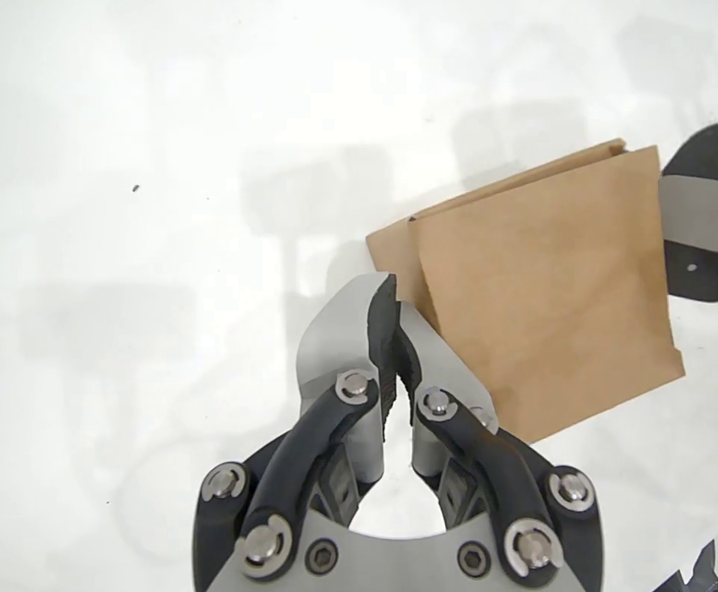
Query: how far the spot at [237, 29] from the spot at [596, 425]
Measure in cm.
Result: 28.4
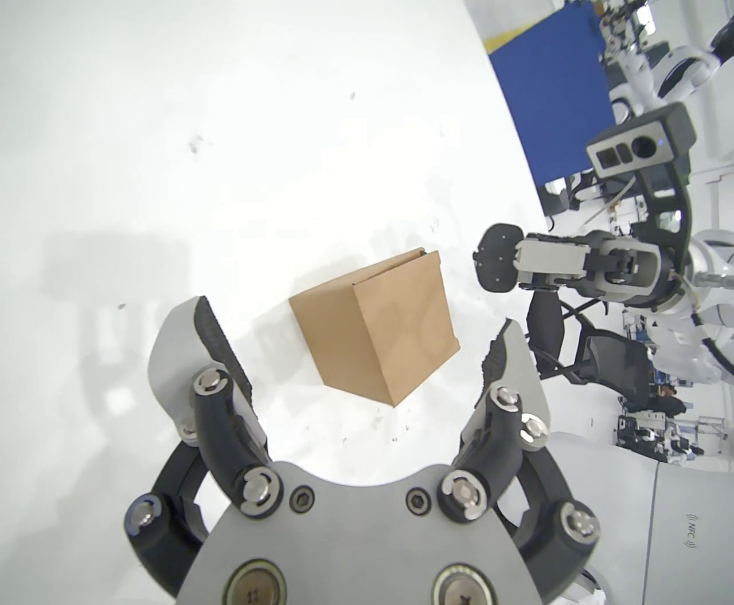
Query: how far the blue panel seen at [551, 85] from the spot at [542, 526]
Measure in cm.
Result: 156.8
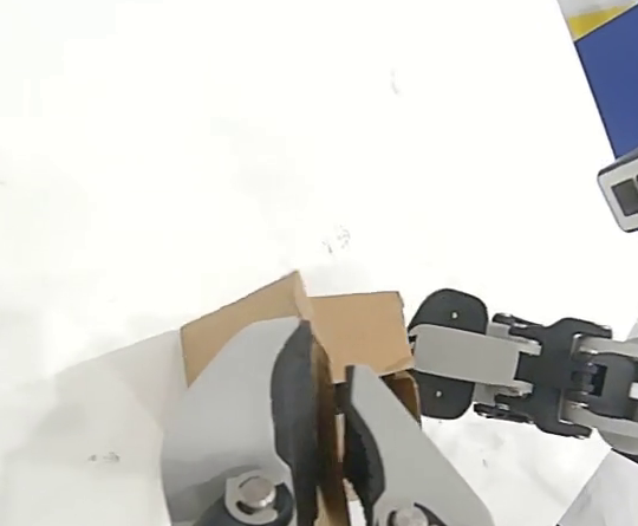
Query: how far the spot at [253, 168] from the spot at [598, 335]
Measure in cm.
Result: 20.6
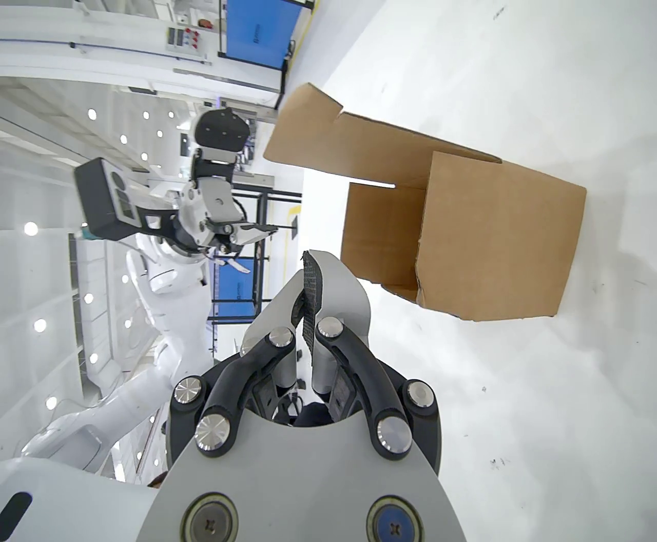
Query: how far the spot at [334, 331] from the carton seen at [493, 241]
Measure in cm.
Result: 9.7
